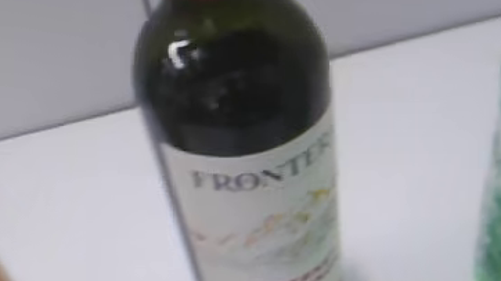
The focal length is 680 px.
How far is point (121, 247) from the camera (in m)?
0.35
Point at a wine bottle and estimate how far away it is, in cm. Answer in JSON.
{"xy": [230, 61], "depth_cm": 17.8}
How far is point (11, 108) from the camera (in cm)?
43.5
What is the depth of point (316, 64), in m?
0.19
